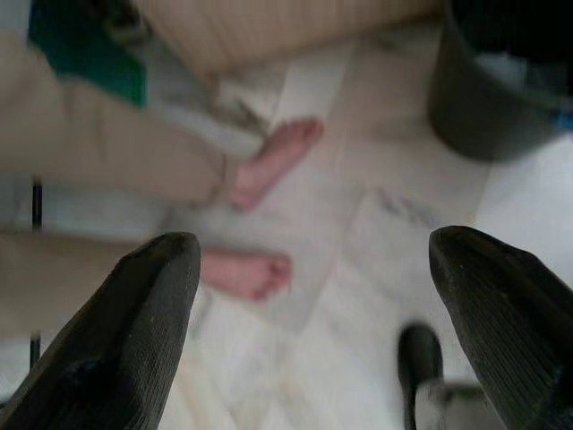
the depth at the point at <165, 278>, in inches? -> Approximately 3 in.
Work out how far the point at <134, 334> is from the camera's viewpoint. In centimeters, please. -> About 6 cm.
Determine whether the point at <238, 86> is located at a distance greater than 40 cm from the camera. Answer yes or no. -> yes
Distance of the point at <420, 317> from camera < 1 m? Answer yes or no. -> yes
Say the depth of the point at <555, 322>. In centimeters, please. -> Approximately 6 cm.
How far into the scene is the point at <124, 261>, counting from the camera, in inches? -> It's roughly 3 in from the lens.
